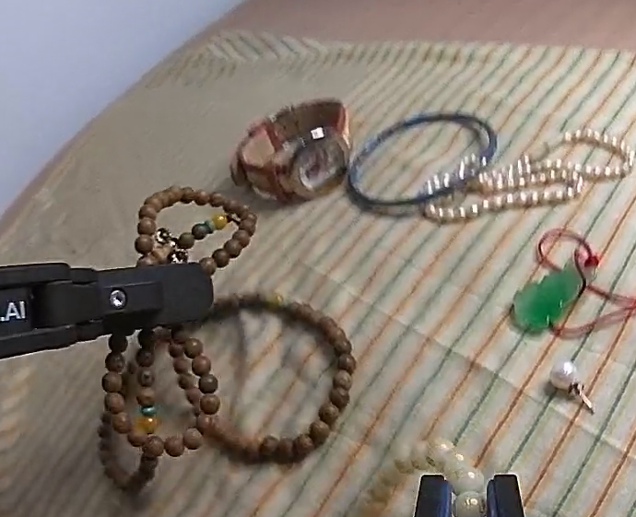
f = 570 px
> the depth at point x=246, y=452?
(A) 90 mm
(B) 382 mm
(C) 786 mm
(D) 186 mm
D
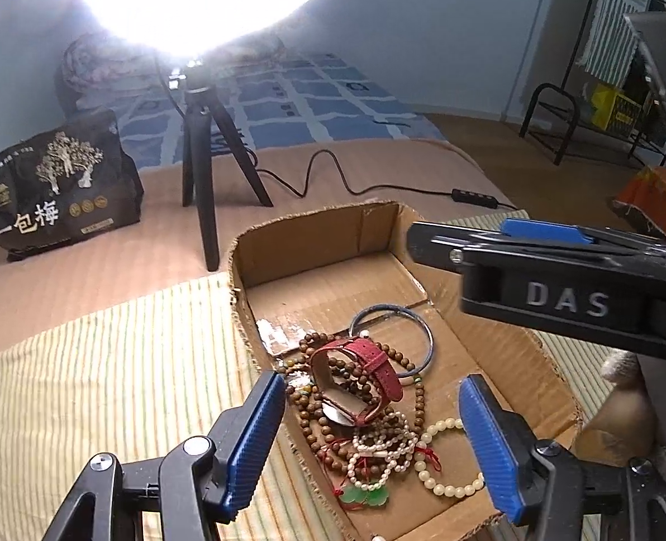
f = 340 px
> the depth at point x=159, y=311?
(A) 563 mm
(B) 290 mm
B
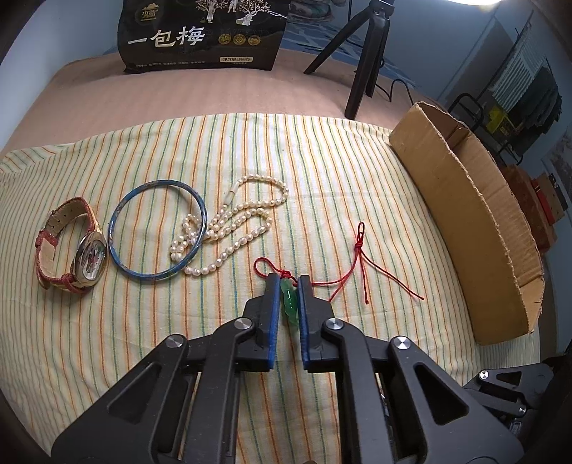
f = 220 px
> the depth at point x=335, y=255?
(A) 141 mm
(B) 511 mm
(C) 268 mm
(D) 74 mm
A
